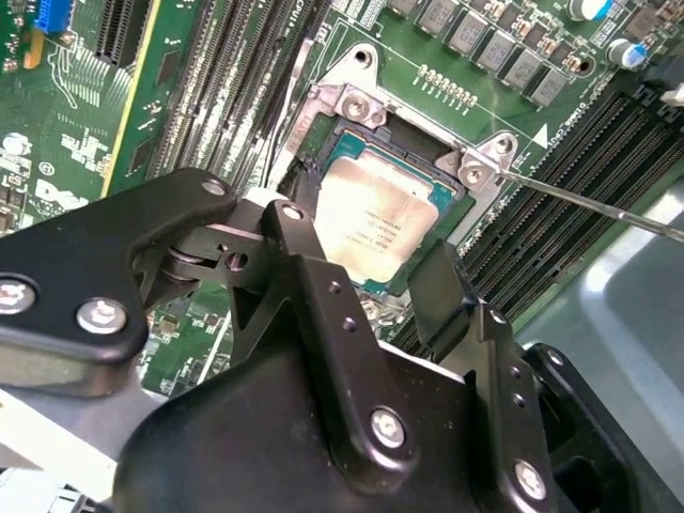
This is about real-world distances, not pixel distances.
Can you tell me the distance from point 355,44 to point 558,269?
116 millimetres

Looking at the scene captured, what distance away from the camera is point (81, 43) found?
0.131m

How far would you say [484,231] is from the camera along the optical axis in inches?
6.41

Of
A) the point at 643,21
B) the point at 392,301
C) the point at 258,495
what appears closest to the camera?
the point at 258,495

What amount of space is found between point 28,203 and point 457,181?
16.3cm

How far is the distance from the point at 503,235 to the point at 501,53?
0.213ft

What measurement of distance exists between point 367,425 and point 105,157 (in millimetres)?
139

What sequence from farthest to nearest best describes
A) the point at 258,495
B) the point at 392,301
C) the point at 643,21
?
the point at 392,301 > the point at 643,21 > the point at 258,495

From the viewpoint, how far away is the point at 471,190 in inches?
6.01

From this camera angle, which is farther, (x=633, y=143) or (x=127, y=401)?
(x=633, y=143)

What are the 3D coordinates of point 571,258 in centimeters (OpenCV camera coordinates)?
(9.1, 0.2, 16.6)

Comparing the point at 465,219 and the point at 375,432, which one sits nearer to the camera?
the point at 375,432

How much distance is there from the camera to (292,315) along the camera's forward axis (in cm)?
8.8

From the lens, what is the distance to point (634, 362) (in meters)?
0.141

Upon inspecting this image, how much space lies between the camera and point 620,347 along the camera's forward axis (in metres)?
0.147

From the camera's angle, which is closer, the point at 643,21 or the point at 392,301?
the point at 643,21

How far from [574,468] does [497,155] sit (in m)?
0.097

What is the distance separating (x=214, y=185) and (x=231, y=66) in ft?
0.152

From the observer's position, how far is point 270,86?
0.135 m

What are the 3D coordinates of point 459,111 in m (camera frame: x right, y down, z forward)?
(0.039, -0.047, 0.139)

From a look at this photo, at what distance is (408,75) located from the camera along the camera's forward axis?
13.4 cm

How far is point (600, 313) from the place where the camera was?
0.160 meters

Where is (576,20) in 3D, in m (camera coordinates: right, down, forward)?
(0.070, -0.069, 0.124)
